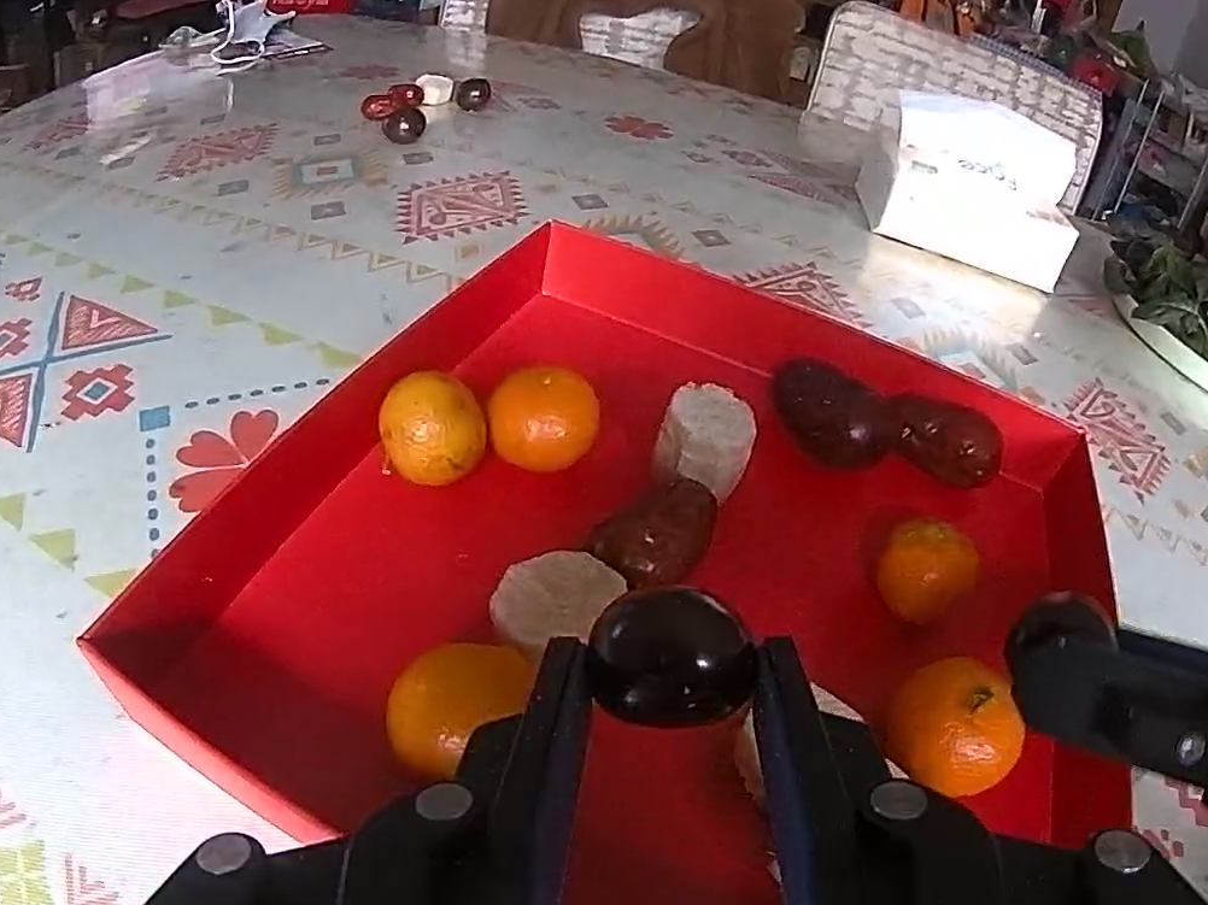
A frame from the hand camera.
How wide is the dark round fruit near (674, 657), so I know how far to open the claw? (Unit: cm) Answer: 2.6 cm
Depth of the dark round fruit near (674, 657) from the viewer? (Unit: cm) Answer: 11.0 cm
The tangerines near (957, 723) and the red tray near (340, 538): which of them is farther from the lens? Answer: the red tray
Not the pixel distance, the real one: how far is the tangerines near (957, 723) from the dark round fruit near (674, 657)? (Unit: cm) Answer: 8.8 cm
